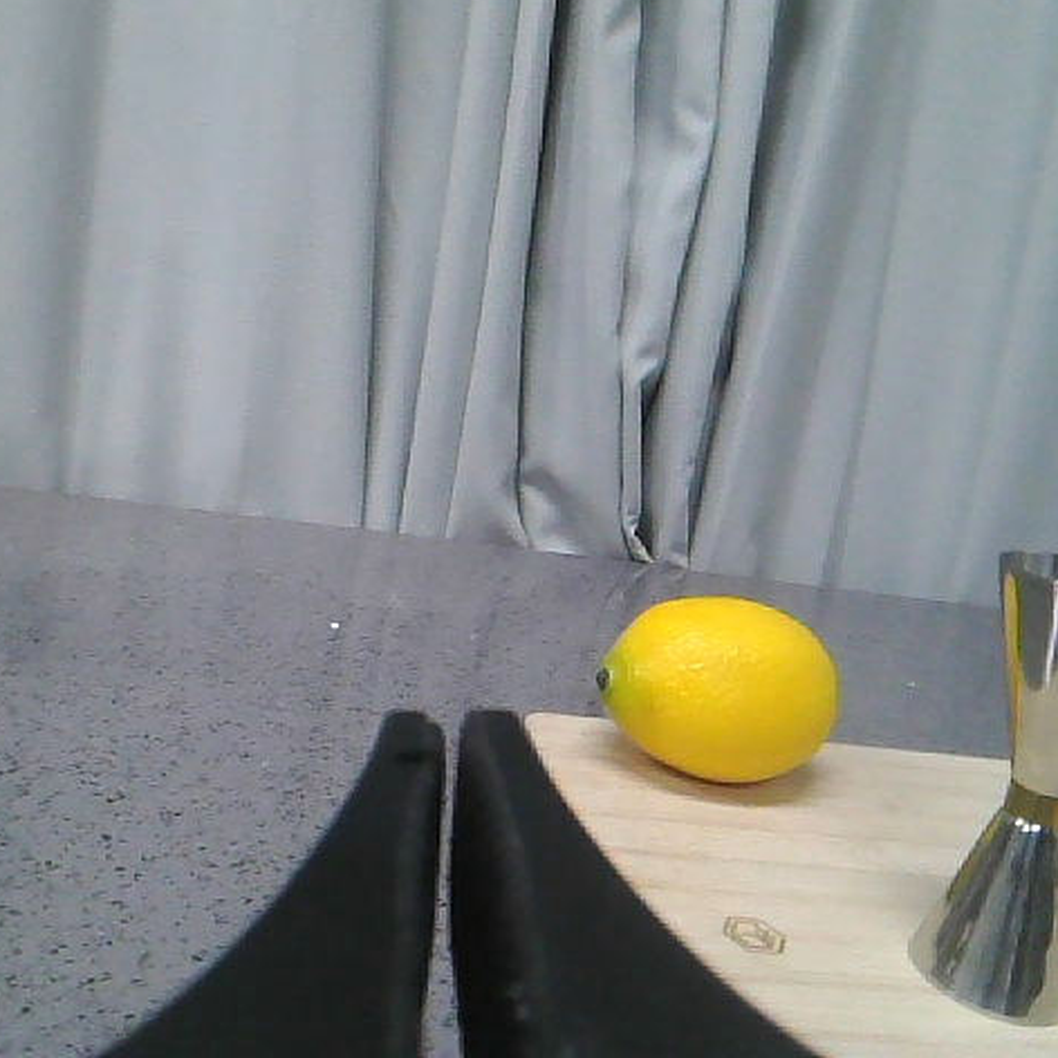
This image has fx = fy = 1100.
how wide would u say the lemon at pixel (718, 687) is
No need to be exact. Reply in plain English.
The width of the lemon at pixel (718, 687) is 8 centimeters.
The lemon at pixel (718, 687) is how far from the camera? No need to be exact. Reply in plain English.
From where the picture was taken, the lemon at pixel (718, 687) is about 37 centimeters away.
